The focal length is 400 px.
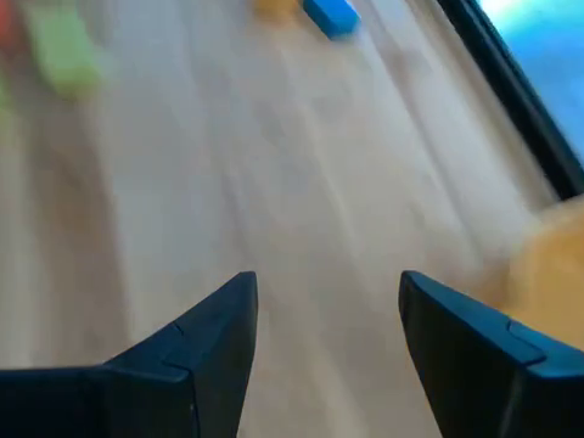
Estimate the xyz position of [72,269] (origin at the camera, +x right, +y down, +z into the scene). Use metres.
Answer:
(-0.116, 0.027, 0.210)

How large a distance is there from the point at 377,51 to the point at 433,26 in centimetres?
7.9

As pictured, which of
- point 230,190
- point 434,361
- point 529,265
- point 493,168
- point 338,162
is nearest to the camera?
point 434,361

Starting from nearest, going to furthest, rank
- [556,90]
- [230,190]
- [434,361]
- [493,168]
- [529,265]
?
[434,361]
[529,265]
[230,190]
[493,168]
[556,90]

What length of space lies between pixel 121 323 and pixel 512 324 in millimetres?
187

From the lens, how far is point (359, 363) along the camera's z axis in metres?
0.221

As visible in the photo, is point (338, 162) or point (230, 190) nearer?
point (230, 190)

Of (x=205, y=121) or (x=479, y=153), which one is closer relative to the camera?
(x=205, y=121)

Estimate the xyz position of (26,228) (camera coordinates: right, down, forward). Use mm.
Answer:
(-143, 5, 214)

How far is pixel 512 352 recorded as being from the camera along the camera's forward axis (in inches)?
2.43

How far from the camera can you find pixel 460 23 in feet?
1.232

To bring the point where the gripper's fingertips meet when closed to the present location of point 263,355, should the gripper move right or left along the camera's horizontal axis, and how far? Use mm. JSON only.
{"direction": "left", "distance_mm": 27}

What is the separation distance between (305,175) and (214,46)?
0.414ft

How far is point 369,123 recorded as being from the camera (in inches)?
11.82

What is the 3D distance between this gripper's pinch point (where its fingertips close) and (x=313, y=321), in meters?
0.123

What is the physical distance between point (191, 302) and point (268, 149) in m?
0.114

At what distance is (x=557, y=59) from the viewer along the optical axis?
1.799 m

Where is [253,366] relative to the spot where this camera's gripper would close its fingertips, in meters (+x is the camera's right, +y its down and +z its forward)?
(-0.032, 0.059, 0.100)

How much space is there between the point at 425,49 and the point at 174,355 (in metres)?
0.367

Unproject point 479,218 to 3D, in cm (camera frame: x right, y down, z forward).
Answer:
(13.6, 0.0, 28.4)

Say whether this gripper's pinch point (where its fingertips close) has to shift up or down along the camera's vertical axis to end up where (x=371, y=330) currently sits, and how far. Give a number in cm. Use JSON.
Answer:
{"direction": "down", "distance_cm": 4.6}

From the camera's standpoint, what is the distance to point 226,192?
24.9cm

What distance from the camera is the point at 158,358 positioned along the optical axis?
6.2 cm

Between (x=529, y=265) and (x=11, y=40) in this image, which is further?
(x=11, y=40)

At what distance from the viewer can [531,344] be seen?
2.55 inches

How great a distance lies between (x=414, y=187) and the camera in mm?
283
